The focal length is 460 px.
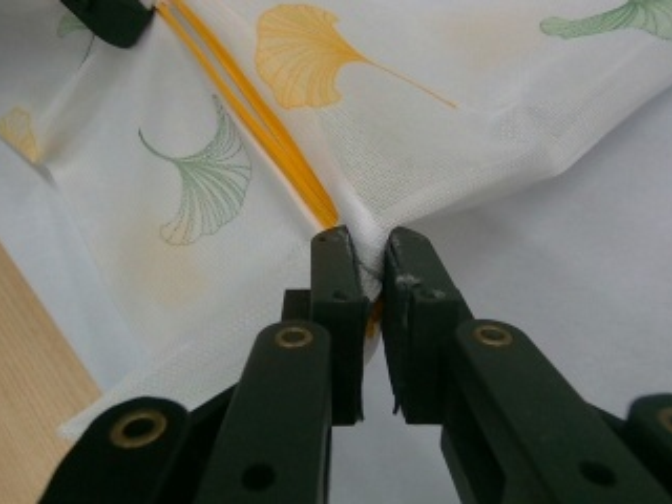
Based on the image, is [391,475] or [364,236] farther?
[391,475]

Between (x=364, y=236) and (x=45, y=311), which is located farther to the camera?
(x=45, y=311)

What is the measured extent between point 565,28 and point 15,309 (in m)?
0.27

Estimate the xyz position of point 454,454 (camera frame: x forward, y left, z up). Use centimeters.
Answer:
(7.5, -2.0, -3.3)

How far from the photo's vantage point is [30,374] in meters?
0.20

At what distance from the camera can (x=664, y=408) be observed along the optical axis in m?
0.06

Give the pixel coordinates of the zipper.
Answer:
(253, 116)

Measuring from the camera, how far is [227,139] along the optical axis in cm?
19.0

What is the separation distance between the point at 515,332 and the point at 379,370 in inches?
3.10

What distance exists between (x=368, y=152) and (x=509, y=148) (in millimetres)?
47

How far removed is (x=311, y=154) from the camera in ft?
0.45

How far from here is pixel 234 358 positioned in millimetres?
154

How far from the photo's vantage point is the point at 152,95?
208mm

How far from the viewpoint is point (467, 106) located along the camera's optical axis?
0.554ft

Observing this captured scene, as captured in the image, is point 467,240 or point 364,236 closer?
point 364,236

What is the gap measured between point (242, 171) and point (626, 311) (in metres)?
0.14

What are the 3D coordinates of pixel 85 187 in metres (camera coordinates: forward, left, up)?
(0.208, 0.115, 0.029)

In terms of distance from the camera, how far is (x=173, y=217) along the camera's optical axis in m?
0.19
